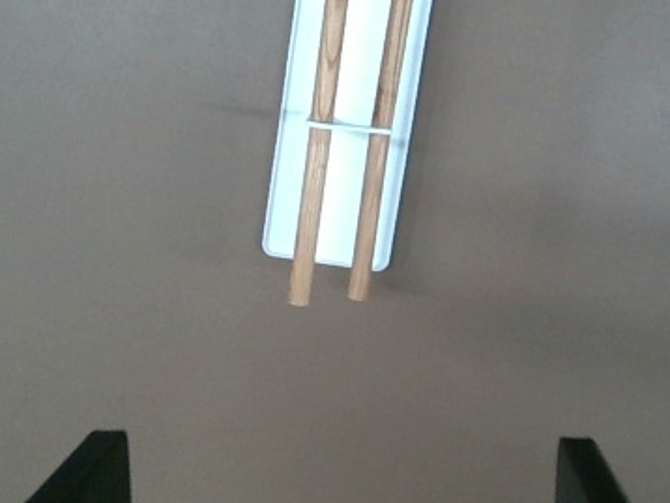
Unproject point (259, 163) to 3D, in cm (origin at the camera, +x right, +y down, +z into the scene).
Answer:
(-6.1, -7.3, 59.8)

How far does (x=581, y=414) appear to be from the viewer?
2.095 feet

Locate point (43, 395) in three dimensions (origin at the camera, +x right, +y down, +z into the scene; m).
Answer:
(-0.247, 0.122, 0.645)

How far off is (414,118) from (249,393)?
274 mm

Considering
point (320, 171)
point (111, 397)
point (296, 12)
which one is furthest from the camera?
point (111, 397)

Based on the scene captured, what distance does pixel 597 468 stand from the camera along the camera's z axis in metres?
0.13

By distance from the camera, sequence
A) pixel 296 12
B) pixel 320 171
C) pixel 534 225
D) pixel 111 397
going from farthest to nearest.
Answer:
pixel 111 397
pixel 534 225
pixel 296 12
pixel 320 171

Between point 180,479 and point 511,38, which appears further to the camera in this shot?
point 180,479

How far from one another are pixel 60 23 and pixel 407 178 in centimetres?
30.2

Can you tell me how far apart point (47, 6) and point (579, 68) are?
0.43 metres

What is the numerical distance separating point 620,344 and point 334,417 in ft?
0.85

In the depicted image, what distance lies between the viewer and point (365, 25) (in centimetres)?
52.4

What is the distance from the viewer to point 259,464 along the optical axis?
0.66 m

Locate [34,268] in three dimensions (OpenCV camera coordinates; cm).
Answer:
(-24.8, 1.3, 62.1)

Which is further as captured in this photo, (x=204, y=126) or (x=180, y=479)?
(x=180, y=479)

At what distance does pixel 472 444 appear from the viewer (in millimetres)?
647

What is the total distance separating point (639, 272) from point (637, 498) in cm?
21.3

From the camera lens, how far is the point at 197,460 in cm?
65.6

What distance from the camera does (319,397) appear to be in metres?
0.64

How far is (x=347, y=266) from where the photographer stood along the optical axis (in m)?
0.60

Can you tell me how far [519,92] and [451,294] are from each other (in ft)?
0.59

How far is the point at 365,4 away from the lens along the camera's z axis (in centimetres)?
52.4

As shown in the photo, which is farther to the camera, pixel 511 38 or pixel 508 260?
pixel 508 260
